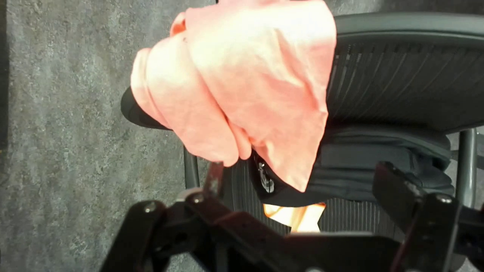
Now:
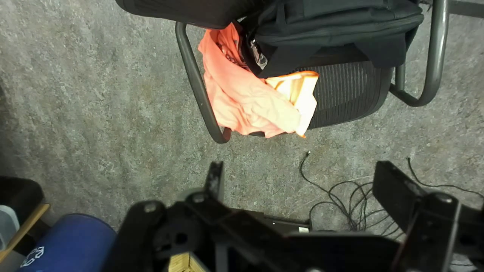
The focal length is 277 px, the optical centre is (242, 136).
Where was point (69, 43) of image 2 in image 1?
[87, 115]
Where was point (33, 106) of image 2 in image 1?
[30, 165]
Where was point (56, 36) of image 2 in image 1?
[77, 107]
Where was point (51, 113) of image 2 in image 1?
[45, 176]
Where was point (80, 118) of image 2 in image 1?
[71, 188]
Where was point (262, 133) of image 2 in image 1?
hidden
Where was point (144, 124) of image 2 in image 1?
hidden
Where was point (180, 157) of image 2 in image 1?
hidden
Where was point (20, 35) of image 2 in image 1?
[46, 99]
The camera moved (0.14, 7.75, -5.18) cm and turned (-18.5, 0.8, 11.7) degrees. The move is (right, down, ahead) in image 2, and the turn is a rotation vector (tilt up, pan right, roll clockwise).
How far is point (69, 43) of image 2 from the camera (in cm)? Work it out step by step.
Match in image 1: (87, 115)
Lens distortion: small
With the camera's turn undone = (87, 115) rotated by (18.5, -0.8, -11.7) degrees = (62, 56)
Shift in y = 56 - 43 = 13 px
Pixels from centre = 56 - 136 = -80 px
Depth = (focal length · move down - pixels from centre · move ahead) / shift = (277 · 7.75 - (-80) · (-5.18)) / 13 = (2146.75 - 414.4) / 13 = 1732.35 / 13 = 133.3 cm
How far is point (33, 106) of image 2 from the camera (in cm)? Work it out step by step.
Match in image 1: (30, 165)
Lens distortion: small
With the camera's turn undone = (30, 165) rotated by (18.5, -0.8, -11.7) degrees = (26, 119)
Shift in y = 119 - 106 = 13 px
Pixels from centre = 119 - 136 = -17 px
Depth = (focal length · move down - pixels from centre · move ahead) / shift = (277 · 7.75 - (-17) · (-5.18)) / 13 = (2146.75 - 88.06) / 13 = 2058.69 / 13 = 158.4 cm
